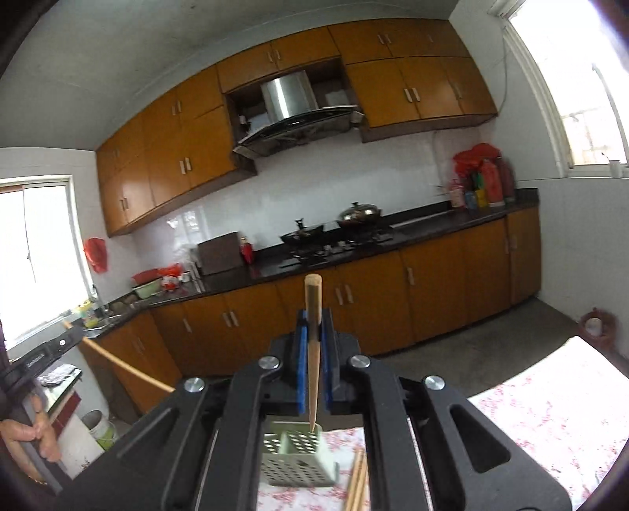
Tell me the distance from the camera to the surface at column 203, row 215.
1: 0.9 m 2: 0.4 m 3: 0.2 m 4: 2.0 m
4
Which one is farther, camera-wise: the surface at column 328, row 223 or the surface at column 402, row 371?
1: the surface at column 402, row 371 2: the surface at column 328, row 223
2
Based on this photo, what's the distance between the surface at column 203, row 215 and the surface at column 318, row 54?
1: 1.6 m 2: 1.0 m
1
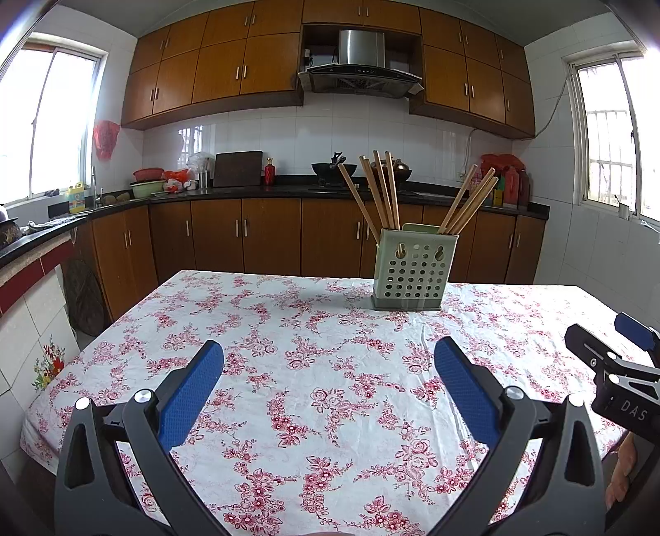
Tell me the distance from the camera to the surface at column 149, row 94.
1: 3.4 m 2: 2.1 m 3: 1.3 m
3
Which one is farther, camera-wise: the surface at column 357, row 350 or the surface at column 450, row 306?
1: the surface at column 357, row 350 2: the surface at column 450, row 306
2
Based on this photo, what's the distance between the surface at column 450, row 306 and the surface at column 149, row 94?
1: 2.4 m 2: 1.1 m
1
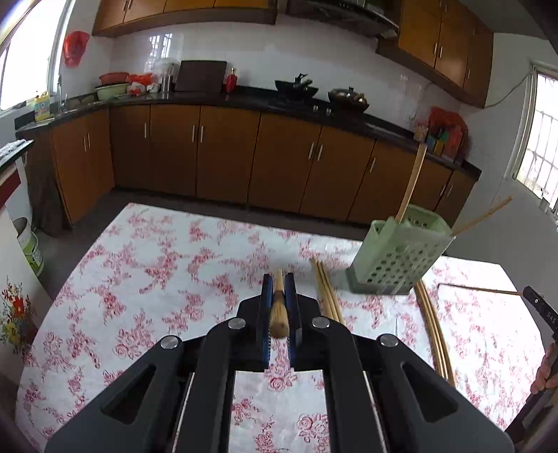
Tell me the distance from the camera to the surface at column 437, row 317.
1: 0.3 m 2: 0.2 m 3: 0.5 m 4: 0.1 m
1
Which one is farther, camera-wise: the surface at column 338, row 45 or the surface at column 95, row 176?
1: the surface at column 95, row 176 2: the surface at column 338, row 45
2
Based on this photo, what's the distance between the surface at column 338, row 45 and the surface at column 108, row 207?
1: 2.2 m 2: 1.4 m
1
